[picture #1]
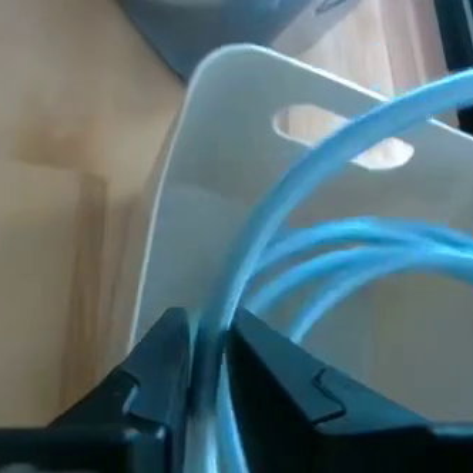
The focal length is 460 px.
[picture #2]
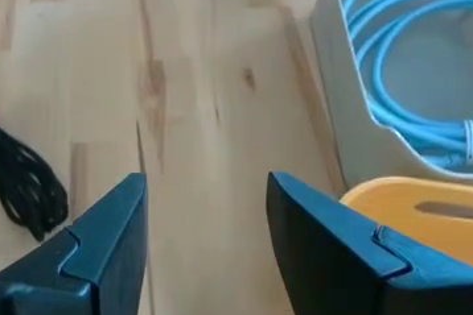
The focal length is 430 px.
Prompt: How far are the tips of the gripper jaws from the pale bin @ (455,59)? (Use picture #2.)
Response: 30.4 centimetres

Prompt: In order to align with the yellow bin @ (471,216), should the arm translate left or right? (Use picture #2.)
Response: right

